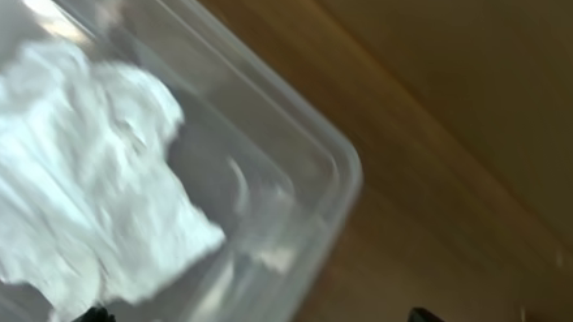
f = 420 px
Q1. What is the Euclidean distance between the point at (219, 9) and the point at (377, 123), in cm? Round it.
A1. distance from the point at (219, 9) to the point at (377, 123) is roughly 16 cm

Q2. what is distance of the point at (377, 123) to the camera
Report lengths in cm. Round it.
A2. The point at (377, 123) has a depth from the camera of 37 cm.

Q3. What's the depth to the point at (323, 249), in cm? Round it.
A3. The point at (323, 249) lies at roughly 33 cm from the camera.

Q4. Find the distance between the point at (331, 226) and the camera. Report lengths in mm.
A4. In this image, the depth of the point at (331, 226) is roughly 340 mm.

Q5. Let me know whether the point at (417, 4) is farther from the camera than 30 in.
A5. no

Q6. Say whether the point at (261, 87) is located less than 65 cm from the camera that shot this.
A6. yes

